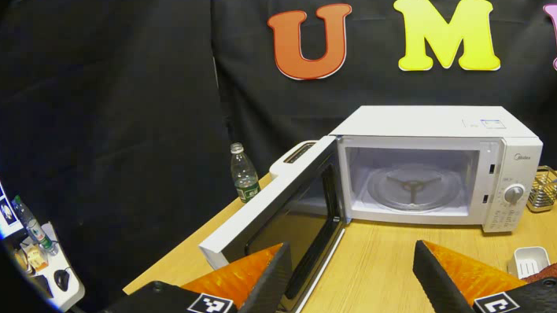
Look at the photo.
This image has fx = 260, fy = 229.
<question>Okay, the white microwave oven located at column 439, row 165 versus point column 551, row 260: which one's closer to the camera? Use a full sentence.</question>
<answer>Comparing how far the white microwave oven located at column 439, row 165 and point column 551, row 260 are from the camera, the nearer is point column 551, row 260.</answer>
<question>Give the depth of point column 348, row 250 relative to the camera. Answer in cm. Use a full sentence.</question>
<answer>Point column 348, row 250 is at a depth of 49.2 cm.</answer>
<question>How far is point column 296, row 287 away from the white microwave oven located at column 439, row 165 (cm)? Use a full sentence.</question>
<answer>The vector from point column 296, row 287 to the white microwave oven located at column 439, row 165 has a length of 53.5 cm.</answer>
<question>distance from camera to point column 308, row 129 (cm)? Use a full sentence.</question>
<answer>From the viewpoint of this photo, point column 308, row 129 is 93.7 cm away.</answer>
